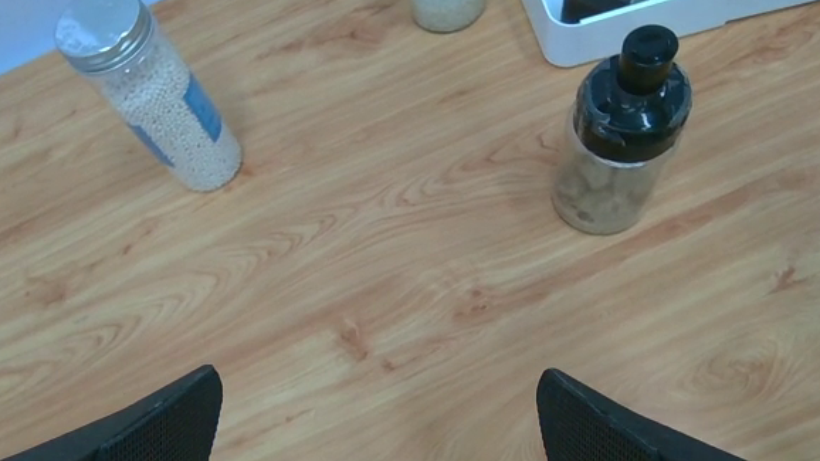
**How broad is the bottle at 626,118?**
0.059 metres

**What's the length of the vector from the white tray at 690,4 to the bottle at 626,118?**
0.188 metres

